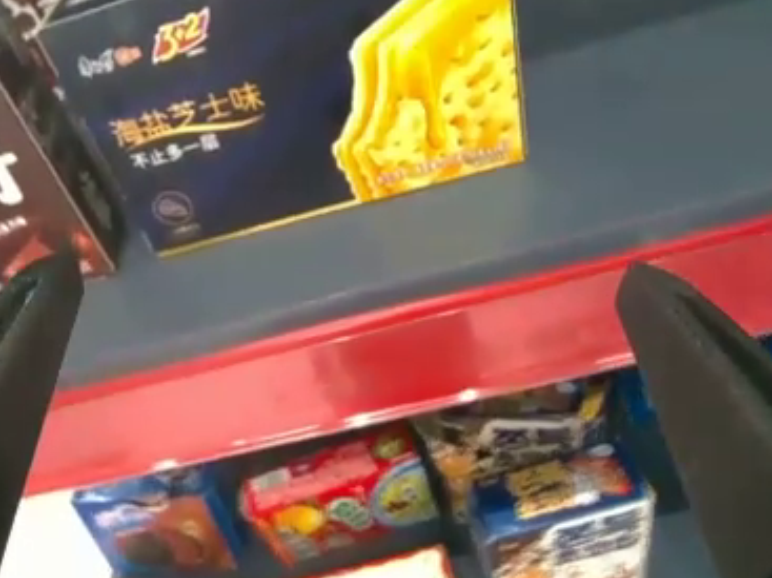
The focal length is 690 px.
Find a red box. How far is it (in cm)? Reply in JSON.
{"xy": [348, 492], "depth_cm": 60.7}
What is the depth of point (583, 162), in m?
0.286
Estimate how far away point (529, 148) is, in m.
0.301
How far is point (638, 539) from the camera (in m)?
0.487
